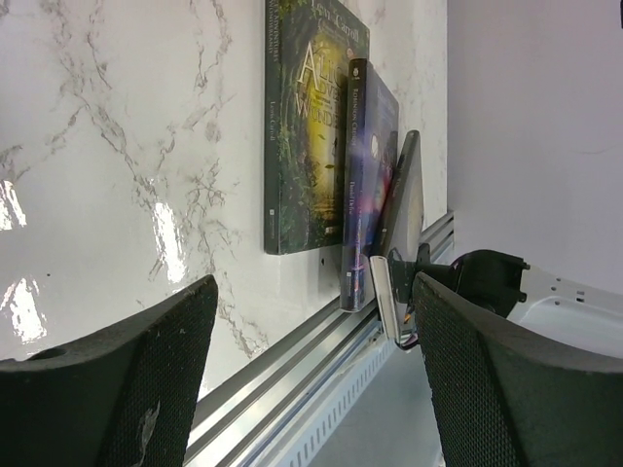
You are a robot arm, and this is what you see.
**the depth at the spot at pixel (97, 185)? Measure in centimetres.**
18 centimetres

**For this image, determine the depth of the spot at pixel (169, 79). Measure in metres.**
0.21 metres

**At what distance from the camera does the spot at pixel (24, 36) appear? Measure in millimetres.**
155 millimetres

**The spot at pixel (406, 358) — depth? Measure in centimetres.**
59 centimetres

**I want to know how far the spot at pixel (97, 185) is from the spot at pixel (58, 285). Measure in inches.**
2 inches

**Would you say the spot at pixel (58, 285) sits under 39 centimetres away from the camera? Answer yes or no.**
Yes

